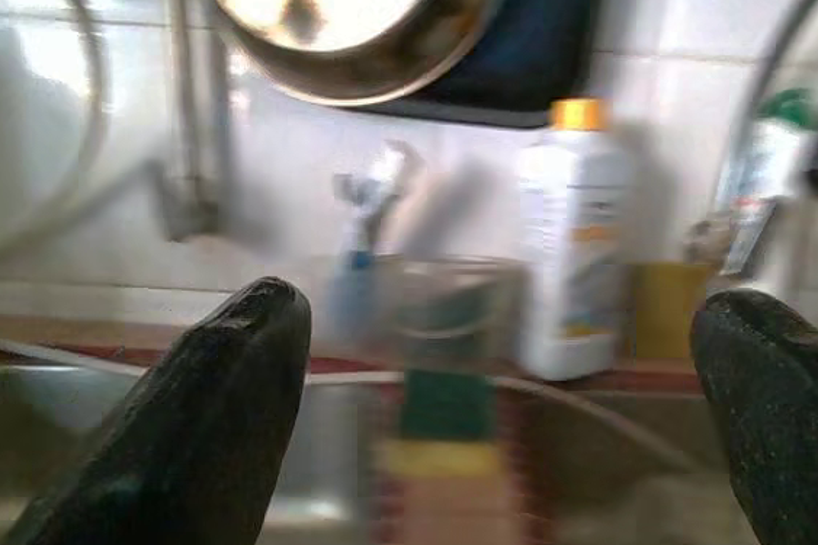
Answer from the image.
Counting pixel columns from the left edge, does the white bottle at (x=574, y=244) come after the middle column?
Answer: yes
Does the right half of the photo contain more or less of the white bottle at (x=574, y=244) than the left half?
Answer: more
